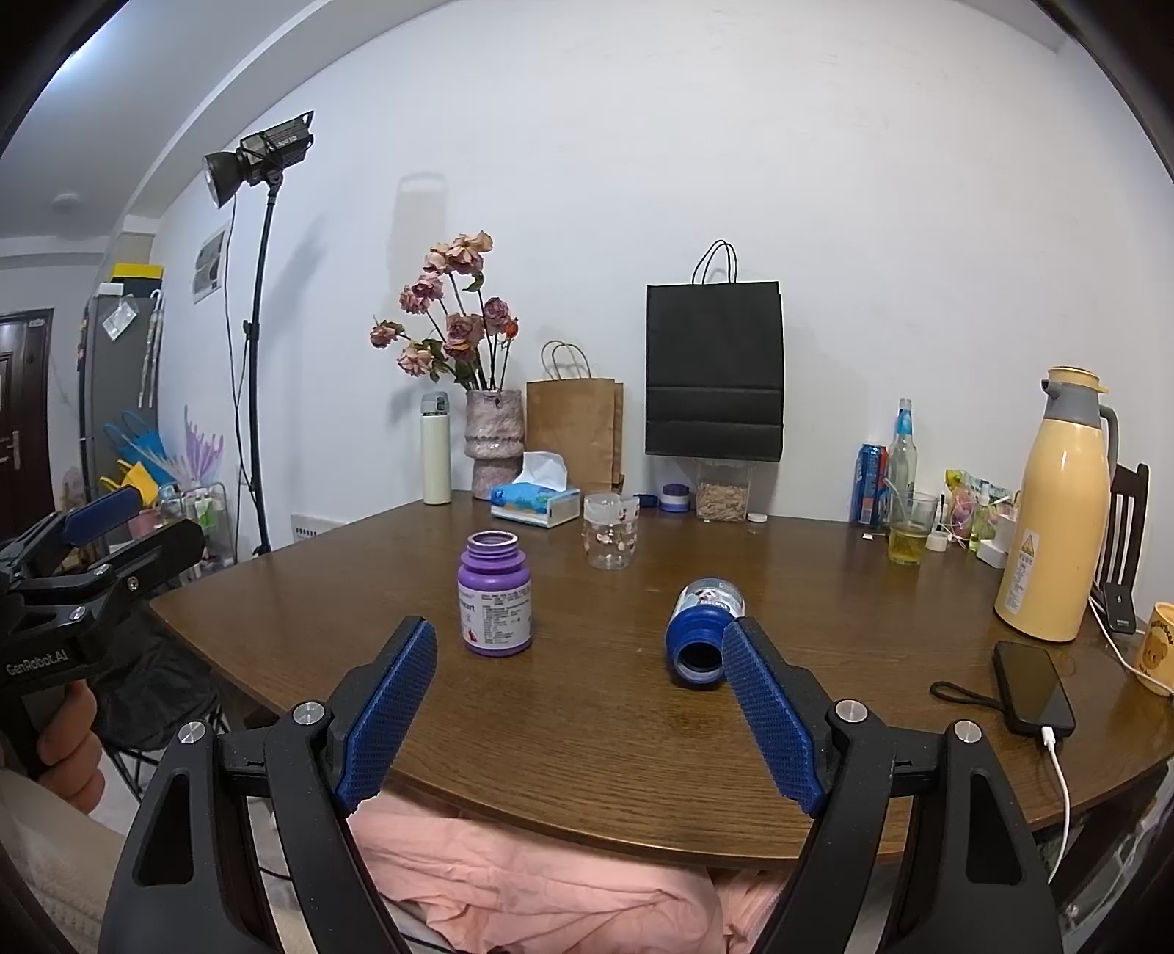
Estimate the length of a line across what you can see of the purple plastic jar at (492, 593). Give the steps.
True size: about 6.0 cm
Edge pixels: (458, 593), (530, 593)
Size in the image = 530 - 458 = 72 px
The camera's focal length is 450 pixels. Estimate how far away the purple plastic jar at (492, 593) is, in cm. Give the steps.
Depth = focal length * true size / size in the image = 450 * 6.0 / 72 = 37.5 cm
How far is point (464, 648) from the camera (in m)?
0.379
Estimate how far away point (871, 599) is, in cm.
46.2
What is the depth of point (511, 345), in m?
0.999
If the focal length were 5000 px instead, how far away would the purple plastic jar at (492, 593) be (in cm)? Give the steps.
Depth = focal length * true size / size in the image = 5000 * 6.0 / 72 = 416.7 cm
